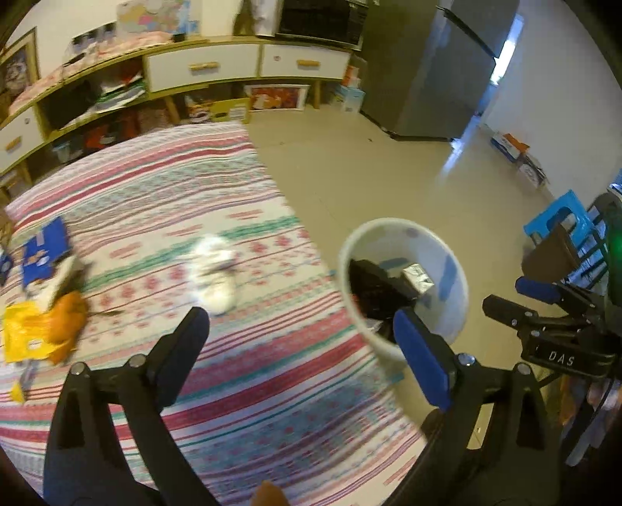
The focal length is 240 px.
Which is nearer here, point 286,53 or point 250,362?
point 250,362

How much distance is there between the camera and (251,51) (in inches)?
29.01

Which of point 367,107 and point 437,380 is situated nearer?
point 437,380

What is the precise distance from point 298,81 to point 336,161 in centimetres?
52.2

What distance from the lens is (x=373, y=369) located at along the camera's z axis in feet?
0.594

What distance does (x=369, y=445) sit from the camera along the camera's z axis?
13.7cm

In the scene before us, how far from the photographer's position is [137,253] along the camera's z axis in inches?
7.92

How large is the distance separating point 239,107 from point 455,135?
1.478m

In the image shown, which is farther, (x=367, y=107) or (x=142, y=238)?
(x=367, y=107)

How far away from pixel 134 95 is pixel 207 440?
1.036 m

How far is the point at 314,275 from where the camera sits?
0.230 meters

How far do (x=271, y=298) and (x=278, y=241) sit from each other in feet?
0.211

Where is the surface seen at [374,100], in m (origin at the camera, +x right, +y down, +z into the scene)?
(0.417, -0.809, 1.122)

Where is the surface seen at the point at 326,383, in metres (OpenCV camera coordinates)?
(0.021, 0.111, 0.167)

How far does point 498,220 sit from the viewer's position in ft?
3.121

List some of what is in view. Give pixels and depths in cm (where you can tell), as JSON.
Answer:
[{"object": "blue stool", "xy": [560, 217]}, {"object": "crumpled white tissue", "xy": [214, 276], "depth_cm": 18.0}, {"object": "white bin", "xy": [404, 224], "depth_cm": 30.7}, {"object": "striped tablecloth", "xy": [194, 187], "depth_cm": 26.3}, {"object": "blue packet", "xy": [44, 249]}]

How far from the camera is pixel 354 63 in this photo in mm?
1044

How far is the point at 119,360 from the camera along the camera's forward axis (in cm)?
14.2
